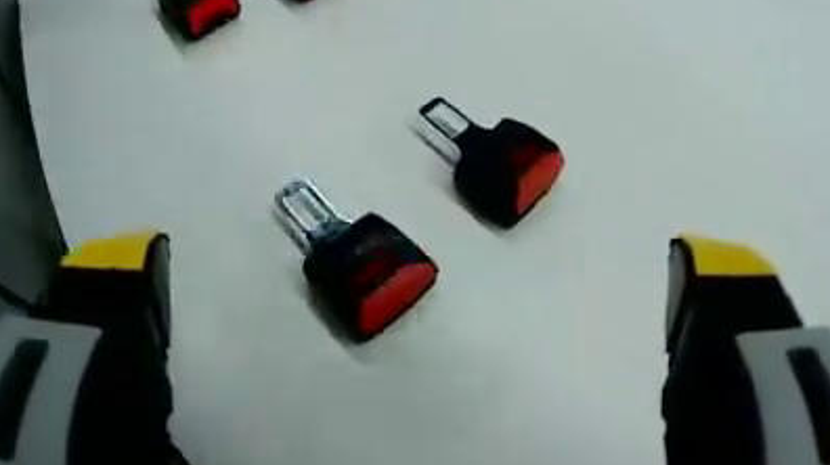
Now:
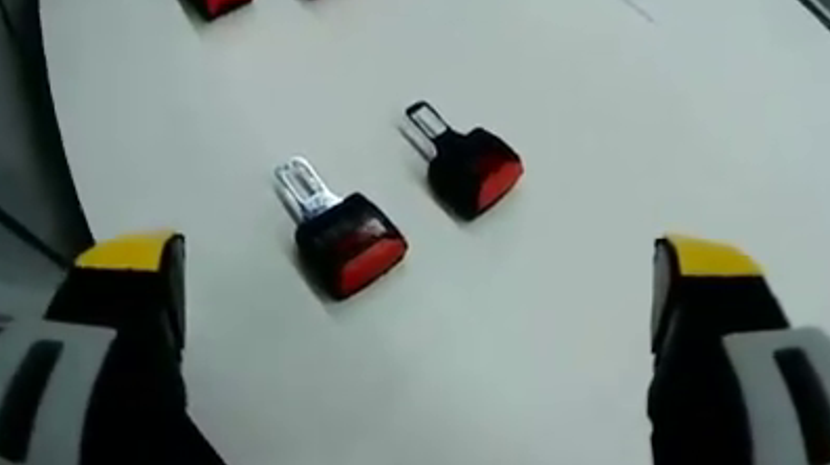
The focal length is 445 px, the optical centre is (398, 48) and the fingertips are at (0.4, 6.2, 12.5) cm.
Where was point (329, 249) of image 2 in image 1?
[346, 282]
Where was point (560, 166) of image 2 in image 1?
[601, 151]
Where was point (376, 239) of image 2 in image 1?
[399, 266]
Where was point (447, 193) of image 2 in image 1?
[478, 199]
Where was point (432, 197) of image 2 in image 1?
[462, 205]
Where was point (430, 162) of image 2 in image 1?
[455, 165]
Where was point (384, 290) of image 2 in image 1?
[416, 320]
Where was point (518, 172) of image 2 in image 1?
[559, 164]
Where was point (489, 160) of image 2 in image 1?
[523, 155]
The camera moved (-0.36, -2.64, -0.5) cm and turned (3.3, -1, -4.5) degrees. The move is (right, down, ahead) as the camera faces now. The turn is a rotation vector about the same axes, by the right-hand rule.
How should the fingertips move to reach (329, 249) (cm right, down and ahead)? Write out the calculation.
Same point in image 1: (346, 282)
Lens distortion: too large to triangulate
Estimated depth ~ 20.9 cm
Right of the camera ~ -3.5 cm
Down from the camera ~ 10.3 cm
Offset = (right, down, depth) - fingertips = (-3.5, 10.3, 20.9) - (0.4, 6.2, 12.5) = (-3.9, 4.1, 8.4) cm
Between the fingers? no
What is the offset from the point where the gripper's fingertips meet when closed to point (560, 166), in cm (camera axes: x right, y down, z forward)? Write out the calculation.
Same point in image 1: (601, 151)
Lens distortion: too large to triangulate
Estimated depth ~ 30.5 cm
Right of the camera ~ 12.0 cm
Down from the camera ~ 8.8 cm
Offset = (right, down, depth) - fingertips = (12.0, 8.8, 30.5) - (0.4, 6.2, 12.5) = (11.6, 2.6, 18.0) cm
Between the fingers? no
